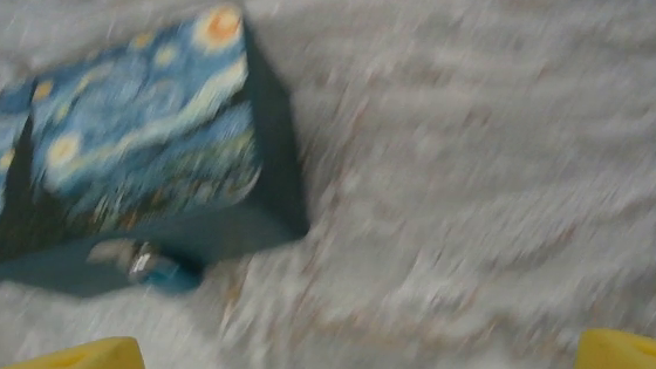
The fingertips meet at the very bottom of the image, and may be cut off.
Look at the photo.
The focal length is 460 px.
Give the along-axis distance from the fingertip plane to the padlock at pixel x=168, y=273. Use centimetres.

14.0

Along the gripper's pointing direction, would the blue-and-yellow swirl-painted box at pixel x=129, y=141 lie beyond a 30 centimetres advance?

no

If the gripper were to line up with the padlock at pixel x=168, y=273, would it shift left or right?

left

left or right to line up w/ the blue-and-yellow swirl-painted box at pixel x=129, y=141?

left

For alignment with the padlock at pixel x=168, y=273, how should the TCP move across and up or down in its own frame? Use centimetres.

left by 10.5; down by 8.3

